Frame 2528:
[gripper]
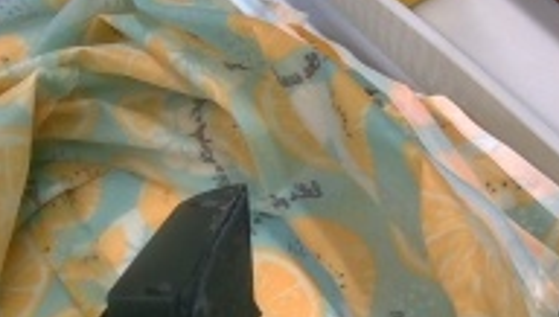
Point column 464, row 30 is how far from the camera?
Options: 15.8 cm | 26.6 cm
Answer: 26.6 cm
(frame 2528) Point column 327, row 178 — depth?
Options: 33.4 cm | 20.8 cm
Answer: 20.8 cm
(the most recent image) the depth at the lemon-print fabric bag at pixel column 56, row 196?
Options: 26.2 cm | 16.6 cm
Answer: 26.2 cm
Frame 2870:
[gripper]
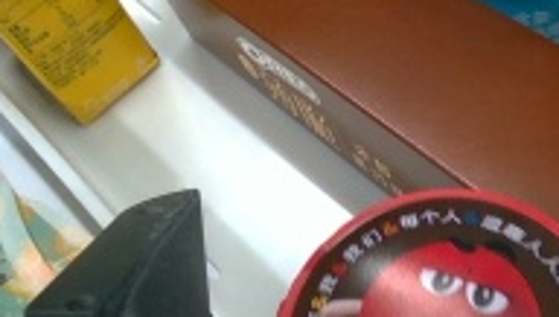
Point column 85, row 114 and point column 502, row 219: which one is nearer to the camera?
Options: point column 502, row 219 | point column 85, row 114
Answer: point column 502, row 219
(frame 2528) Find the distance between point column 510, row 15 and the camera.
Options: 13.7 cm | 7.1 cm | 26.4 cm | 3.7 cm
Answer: 26.4 cm
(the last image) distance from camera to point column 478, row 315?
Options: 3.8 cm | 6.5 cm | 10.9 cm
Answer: 10.9 cm
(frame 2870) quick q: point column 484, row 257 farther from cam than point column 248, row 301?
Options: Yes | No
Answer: No
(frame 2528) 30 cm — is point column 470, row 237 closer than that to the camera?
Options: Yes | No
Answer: Yes
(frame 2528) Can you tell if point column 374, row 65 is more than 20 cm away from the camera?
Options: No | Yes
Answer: Yes
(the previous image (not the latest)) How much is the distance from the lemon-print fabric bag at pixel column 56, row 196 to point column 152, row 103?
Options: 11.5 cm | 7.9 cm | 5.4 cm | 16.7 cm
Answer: 5.4 cm
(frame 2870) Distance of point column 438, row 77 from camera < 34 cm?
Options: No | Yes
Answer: Yes
